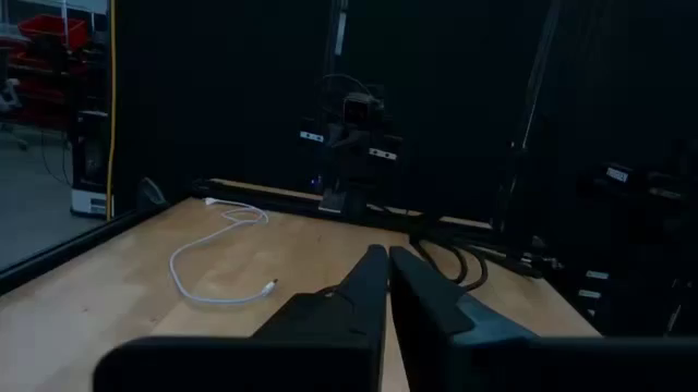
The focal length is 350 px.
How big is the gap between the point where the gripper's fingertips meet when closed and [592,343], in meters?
0.077

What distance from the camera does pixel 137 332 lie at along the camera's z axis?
361mm

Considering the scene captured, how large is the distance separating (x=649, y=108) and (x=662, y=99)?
0.092 feet

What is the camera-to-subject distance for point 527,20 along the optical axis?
1064 millimetres

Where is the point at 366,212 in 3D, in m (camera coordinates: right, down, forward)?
(0.032, 0.028, 0.760)

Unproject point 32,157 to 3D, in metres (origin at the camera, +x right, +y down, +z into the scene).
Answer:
(-2.760, -0.368, 3.017)

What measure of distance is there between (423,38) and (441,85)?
0.153 metres

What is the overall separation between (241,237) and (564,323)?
51.6cm

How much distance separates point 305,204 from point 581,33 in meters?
0.641

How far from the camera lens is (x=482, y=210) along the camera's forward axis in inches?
44.64

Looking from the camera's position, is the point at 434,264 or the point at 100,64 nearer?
the point at 434,264

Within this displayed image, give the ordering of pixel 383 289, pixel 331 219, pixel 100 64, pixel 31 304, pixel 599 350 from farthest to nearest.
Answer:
pixel 100 64
pixel 331 219
pixel 31 304
pixel 383 289
pixel 599 350

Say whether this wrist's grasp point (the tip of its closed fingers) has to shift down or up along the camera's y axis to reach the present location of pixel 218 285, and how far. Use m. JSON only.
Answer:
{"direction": "down", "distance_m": 0.094}

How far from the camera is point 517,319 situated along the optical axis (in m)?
0.489

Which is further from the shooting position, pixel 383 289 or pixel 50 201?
pixel 50 201

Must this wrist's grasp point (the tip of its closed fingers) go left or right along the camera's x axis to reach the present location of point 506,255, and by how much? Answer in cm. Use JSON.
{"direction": "right", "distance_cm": 29.2}

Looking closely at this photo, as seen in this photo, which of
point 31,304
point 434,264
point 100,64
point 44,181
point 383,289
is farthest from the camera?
point 44,181

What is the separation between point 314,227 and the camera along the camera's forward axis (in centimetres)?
70.6

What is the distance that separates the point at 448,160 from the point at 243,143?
67.9cm

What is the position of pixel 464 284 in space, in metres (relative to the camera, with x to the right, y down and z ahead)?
(0.178, 0.135, 0.559)

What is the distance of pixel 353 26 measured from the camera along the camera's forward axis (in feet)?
3.656

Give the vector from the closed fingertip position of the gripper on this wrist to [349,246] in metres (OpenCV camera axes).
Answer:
(-0.014, 0.066, 0.535)

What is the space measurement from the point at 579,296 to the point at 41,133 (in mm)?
4125

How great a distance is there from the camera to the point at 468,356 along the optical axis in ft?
0.162

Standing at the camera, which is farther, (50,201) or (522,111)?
(50,201)

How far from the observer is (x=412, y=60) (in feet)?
3.619

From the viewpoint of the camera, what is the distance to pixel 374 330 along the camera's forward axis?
5.9cm
